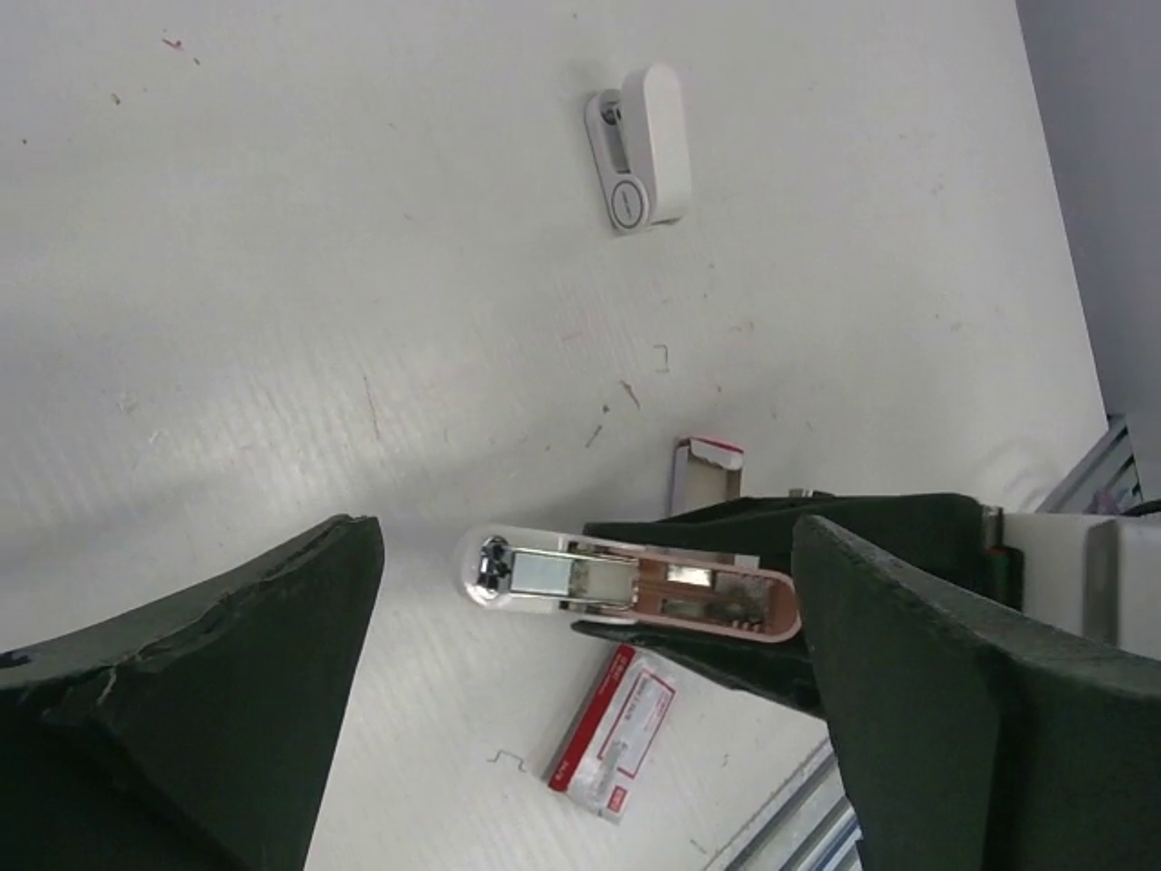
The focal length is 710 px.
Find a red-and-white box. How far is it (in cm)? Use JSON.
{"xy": [599, 766], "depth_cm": 30.1}
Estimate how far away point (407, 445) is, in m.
0.275
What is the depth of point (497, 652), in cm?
29.4
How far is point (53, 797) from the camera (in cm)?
6.2
